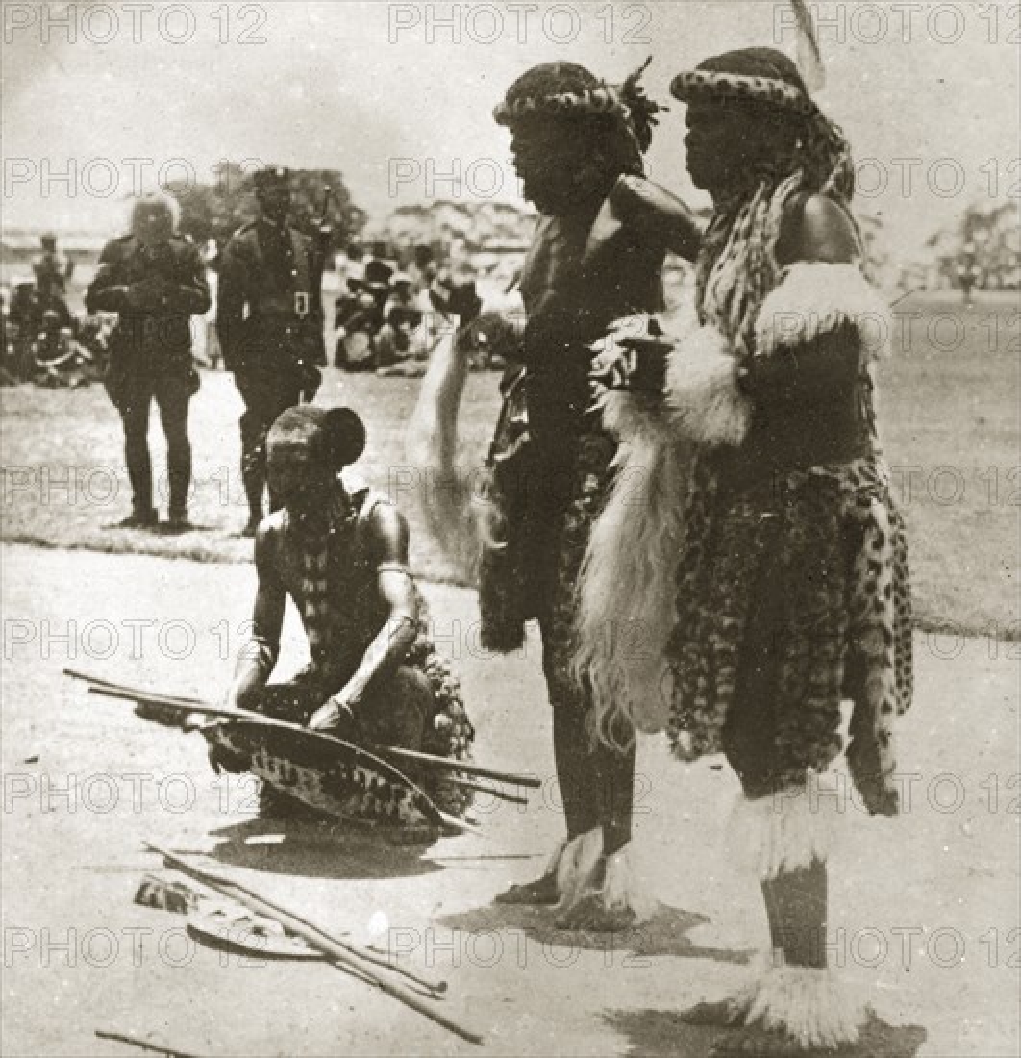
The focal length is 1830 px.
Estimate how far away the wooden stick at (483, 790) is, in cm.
480.9
